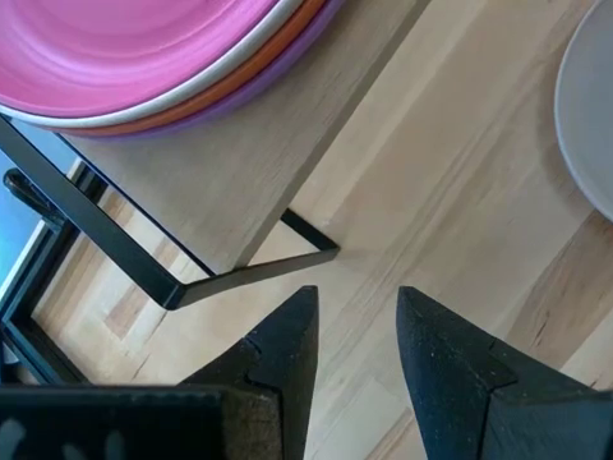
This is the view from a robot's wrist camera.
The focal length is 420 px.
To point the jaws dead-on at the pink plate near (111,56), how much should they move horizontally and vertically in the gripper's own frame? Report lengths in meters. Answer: Left 0.082 m / up 0.064 m
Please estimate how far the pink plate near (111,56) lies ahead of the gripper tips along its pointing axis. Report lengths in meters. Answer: 0.051 m
